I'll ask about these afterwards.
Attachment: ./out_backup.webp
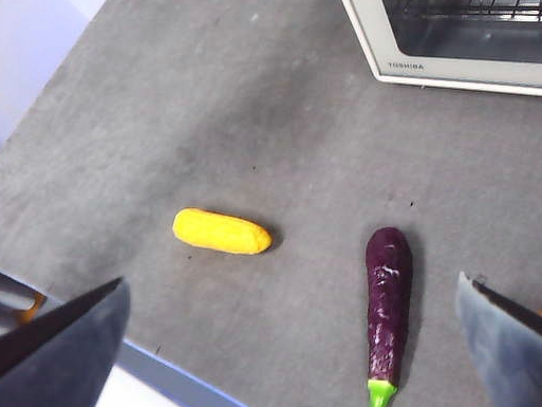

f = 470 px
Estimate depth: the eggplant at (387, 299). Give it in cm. Somewhere near 42.7 cm.
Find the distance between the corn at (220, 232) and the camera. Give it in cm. Somewhere near 54.3 cm.
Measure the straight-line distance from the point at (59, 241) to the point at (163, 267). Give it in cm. Roughly 20.4 cm.
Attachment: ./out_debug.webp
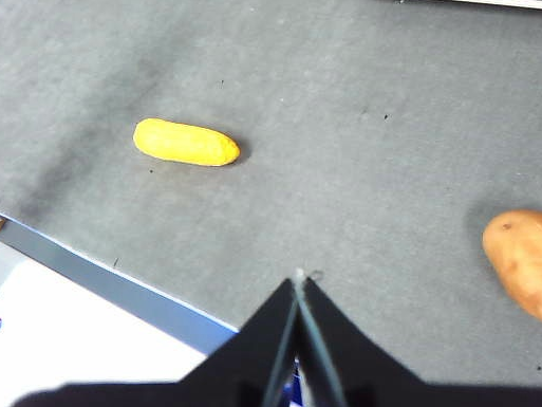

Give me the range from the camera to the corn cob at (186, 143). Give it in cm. It's 51.7 cm away.
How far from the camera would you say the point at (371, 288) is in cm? It's about 42.2 cm away.
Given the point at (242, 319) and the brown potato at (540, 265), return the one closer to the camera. It's the brown potato at (540, 265).
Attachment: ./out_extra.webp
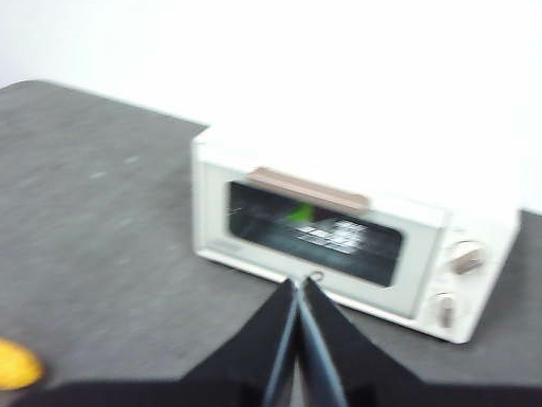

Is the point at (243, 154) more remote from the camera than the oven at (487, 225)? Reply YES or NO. YES.
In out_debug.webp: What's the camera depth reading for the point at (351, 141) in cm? Roughly 48.9 cm.
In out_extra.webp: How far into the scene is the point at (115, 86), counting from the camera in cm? Maybe 106.6 cm.
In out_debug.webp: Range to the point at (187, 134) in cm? That's 52.0 cm.
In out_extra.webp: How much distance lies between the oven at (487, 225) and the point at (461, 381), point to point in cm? It's about 20.2 cm.
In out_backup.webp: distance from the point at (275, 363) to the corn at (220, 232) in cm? About 15.4 cm, straight-line.
